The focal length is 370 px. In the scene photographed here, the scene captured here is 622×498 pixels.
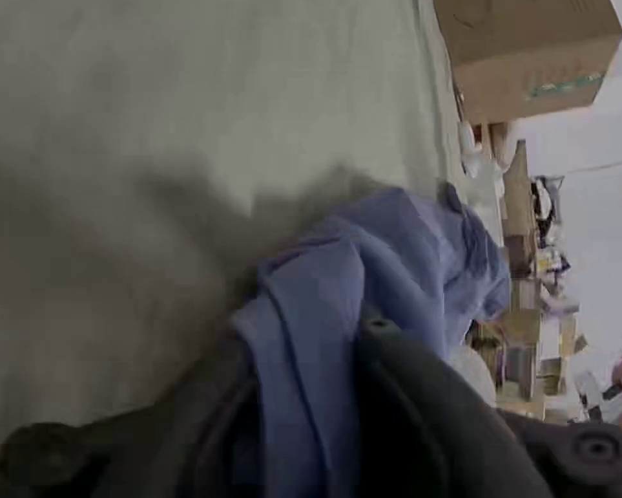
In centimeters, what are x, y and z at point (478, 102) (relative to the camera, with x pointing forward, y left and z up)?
(99.4, -52.4, 43.1)

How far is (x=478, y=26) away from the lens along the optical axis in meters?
0.755

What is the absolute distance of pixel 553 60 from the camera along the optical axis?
2.317 feet

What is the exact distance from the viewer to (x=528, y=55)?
703mm

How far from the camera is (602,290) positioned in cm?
244.9

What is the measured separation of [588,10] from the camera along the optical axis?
0.597m

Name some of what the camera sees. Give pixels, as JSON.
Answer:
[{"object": "cloth", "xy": [304, 383]}]

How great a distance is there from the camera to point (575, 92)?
34.30 inches

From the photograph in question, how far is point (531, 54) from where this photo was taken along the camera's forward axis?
697 mm

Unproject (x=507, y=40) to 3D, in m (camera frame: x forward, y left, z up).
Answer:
(0.721, -0.497, 0.491)

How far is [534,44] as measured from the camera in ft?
2.251
